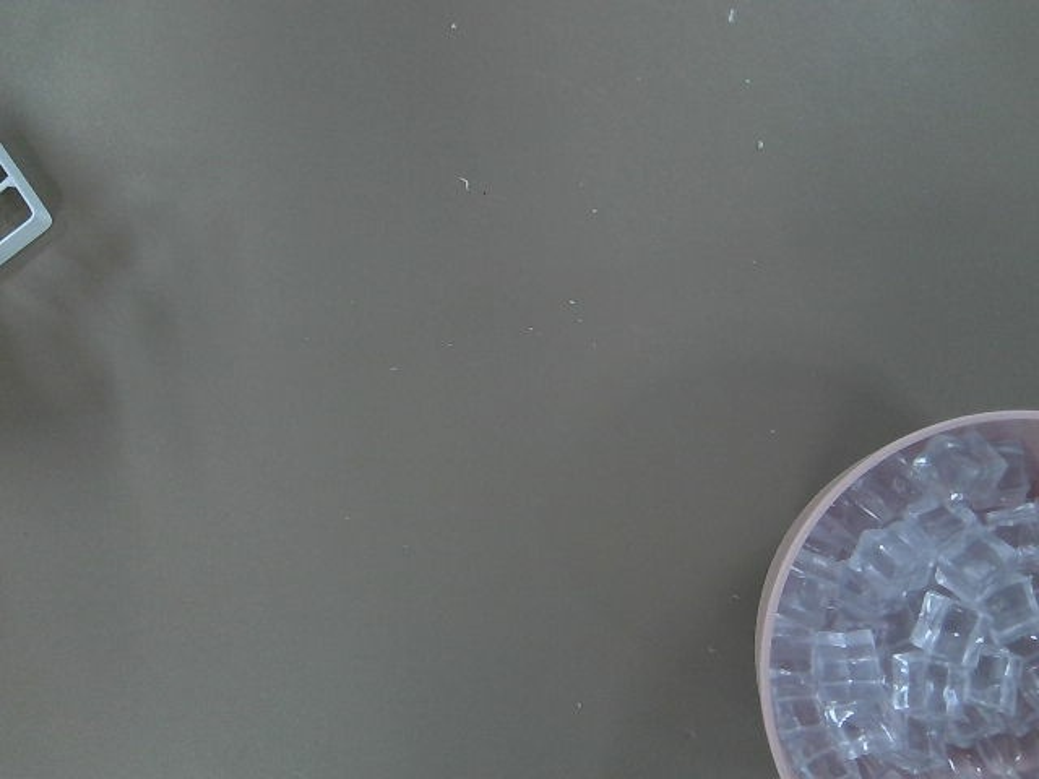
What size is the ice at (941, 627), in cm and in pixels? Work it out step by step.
Actual span ≈ 2.7 cm
Endpoints: (917, 619), (982, 640)
Span in pixels = √((982 - 917)² + (640 - 619)²) = 68 px
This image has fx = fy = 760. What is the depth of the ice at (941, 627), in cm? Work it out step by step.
Depth = focal length × actual span / span in pixels = 760 × 2.7 / 68 = 30.2 cm
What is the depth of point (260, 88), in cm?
40.3
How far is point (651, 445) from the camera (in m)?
0.38
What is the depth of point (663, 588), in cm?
37.6
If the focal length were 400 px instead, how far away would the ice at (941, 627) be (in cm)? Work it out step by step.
Depth = focal length × actual span / span in pixels = 400 × 2.7 / 68 = 15.9 cm
